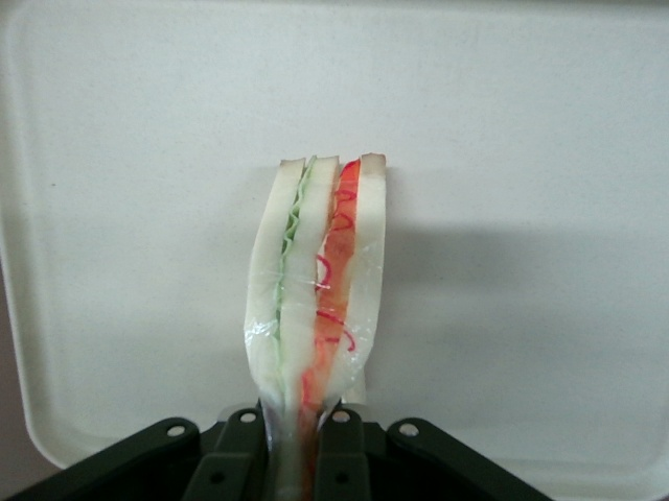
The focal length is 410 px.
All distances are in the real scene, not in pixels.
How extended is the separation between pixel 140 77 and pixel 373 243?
0.486 feet

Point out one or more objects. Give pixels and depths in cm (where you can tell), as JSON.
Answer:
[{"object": "sandwich", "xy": [319, 282], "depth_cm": 13.3}, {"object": "tray", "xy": [544, 157]}]

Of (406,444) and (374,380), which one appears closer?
(406,444)

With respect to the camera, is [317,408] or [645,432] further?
[645,432]

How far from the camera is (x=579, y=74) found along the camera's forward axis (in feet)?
0.627

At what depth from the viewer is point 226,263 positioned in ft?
0.715

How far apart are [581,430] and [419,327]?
0.382ft

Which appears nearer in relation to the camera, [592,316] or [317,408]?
[317,408]

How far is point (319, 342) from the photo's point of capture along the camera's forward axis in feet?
0.409

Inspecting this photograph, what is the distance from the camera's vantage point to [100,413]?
0.241m

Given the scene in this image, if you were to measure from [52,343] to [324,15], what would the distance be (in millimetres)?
230

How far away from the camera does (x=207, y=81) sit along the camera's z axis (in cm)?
19.7

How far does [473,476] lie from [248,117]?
6.98 inches

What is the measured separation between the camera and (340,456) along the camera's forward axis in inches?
3.67

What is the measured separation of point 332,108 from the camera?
198 mm

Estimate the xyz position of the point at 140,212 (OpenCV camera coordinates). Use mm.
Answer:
(-104, -23, 213)

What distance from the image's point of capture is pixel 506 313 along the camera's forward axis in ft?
0.718

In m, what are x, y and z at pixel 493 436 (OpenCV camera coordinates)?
(0.092, 0.106, 0.237)
